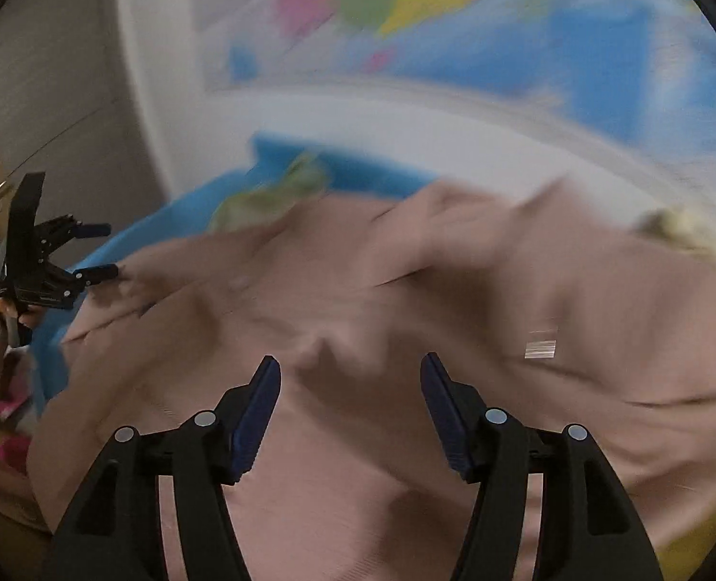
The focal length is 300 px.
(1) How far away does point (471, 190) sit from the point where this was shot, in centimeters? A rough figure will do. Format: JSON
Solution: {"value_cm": 26}
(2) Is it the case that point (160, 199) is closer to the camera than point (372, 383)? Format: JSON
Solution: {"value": false}
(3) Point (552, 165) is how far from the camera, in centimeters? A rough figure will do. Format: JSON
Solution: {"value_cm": 21}
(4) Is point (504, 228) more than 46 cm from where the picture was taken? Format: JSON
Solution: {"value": false}
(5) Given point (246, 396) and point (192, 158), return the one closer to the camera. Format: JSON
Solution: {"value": "point (246, 396)"}
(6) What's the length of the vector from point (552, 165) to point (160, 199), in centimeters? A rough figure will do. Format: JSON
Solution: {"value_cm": 164}
